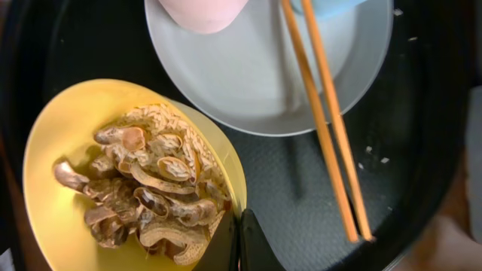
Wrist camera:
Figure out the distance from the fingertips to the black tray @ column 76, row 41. 6.9 inches.
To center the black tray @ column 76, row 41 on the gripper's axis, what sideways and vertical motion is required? Left by 4.7 inches, then up by 2.2 inches.
